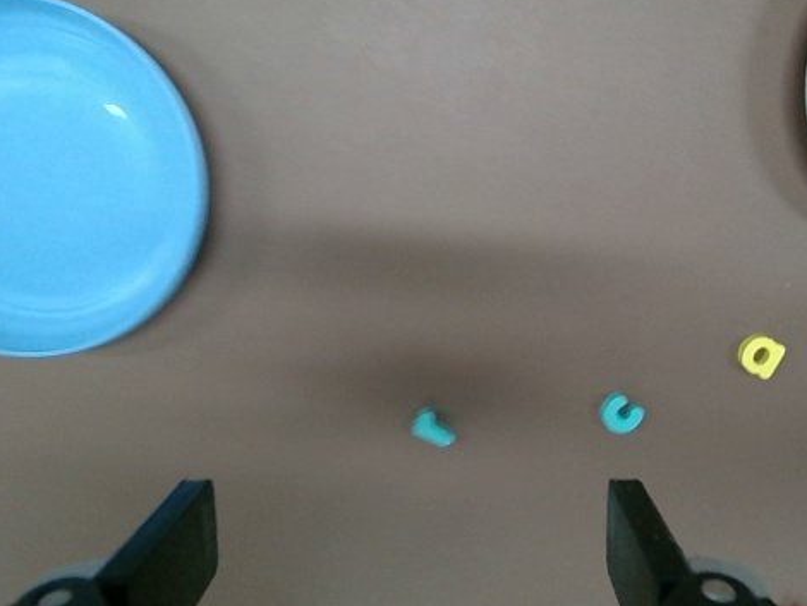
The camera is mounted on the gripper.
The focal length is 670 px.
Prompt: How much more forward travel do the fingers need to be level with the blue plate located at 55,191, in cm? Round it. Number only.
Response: 22

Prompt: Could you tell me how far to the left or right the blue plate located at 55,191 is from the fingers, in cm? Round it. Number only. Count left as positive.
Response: 22

